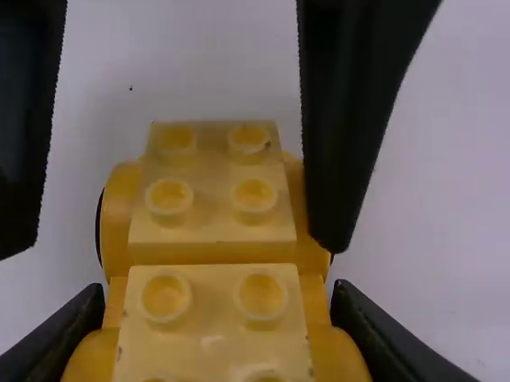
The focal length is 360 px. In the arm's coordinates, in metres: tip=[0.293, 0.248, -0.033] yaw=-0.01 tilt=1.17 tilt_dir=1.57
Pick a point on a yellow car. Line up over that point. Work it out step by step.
Yellow car: at (213, 222)
Going straight down, the gripper lands at: (220, 303)
Gap right in the image: about -0.001 m
Gap up in the image: about 0.003 m
Image right, in the arm's axes = (cos(yaw), sin(yaw)) = (cos(-0.01), sin(-0.01)) = (1.000, -0.010)
Image up, in the arm's axes = (-sin(yaw), cos(yaw)) = (0.010, 1.000)
Move = gap right * image right + gap up * image up = -0.001 * (1.000, -0.010) + 0.003 * (0.010, 1.000) = (-0.001, 0.003) m
Goal = tip + move = (0.293, 0.248) + (-0.001, 0.003) = (0.292, 0.251) m
Distance to move = sqrt((-0.001)^2 + 0.003^2) = 0.003 m
Lined up to begin with (within 0.02 m)? 0.003 < 0.02, so yes
